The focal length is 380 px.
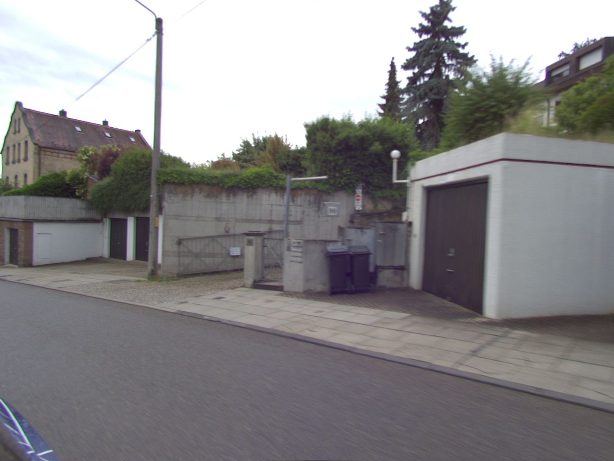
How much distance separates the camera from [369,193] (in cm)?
1317

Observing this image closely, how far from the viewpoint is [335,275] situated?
27.0ft

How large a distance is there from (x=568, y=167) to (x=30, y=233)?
79.8 feet

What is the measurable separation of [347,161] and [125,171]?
13.5 meters

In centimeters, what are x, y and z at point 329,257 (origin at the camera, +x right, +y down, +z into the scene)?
(49, 56, 828)

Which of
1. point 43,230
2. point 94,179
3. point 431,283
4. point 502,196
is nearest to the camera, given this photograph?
point 502,196

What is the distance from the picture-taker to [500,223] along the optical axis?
5882 millimetres

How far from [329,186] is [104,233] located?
677 inches

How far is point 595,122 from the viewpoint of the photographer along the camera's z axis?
898cm

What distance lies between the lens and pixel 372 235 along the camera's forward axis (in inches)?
342

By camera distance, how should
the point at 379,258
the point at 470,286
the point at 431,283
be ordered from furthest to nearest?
1. the point at 379,258
2. the point at 431,283
3. the point at 470,286

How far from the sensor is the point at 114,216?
22.9 meters

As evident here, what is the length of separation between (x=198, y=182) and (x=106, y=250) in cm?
1454

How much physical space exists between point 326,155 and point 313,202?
5.27 ft

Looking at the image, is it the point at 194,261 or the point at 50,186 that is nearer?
the point at 194,261

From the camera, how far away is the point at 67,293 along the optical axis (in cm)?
1000

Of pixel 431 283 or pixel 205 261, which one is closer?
pixel 431 283

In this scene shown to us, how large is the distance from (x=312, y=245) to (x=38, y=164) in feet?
121

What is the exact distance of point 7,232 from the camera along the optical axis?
23218 mm

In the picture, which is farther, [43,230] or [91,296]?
[43,230]

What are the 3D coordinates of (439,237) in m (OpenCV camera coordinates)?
(2.78, 0.15, 7.96)

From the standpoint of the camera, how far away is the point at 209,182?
12.3 m

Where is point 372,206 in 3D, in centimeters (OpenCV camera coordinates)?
(229, -81, 1324)
